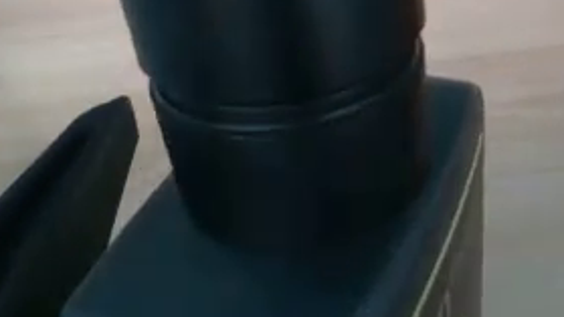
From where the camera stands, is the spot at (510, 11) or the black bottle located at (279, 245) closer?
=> the black bottle located at (279, 245)
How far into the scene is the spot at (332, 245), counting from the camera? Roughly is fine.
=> 8 cm
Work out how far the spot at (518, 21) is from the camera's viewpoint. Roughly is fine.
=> 31 cm
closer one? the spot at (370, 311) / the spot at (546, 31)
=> the spot at (370, 311)
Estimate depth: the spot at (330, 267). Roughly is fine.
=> 7 cm
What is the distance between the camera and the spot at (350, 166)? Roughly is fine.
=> 7 cm
